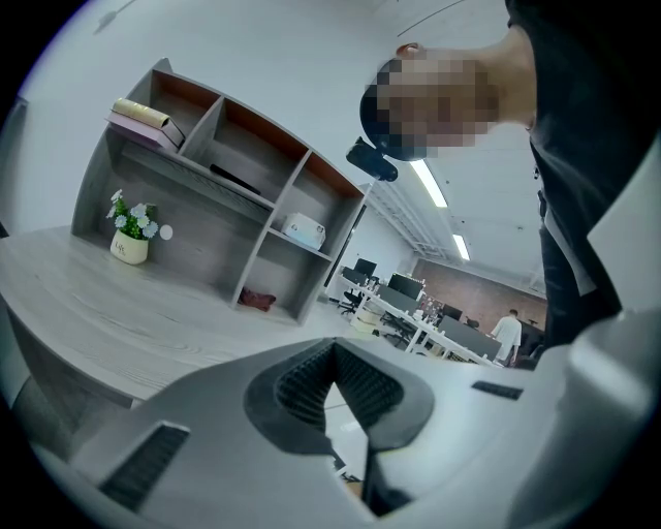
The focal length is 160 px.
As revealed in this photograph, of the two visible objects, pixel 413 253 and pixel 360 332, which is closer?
pixel 360 332

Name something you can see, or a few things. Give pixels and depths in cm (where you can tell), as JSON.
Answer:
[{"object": "small flower pot", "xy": [130, 243]}, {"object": "white box", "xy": [305, 230], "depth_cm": 50.2}, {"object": "distant person", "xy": [506, 332]}]

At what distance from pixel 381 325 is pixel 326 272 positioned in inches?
135.29

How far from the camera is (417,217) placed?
338.5 cm

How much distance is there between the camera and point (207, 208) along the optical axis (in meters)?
0.410

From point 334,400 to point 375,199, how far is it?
4137mm

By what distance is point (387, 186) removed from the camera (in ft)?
9.278

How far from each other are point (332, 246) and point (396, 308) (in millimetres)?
2242

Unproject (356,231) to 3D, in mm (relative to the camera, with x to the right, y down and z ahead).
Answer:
(709, -866, 4069)

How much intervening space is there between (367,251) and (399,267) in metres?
1.579

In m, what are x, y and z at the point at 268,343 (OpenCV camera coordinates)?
(-0.159, 0.203, 0.358)

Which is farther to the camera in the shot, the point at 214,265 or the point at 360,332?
the point at 360,332

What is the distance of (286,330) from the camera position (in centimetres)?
46.4

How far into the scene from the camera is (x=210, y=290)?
434mm

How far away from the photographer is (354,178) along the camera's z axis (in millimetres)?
636

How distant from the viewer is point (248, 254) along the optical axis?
513 mm

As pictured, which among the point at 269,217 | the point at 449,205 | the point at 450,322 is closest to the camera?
the point at 269,217

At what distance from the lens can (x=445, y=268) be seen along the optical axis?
14.997 ft
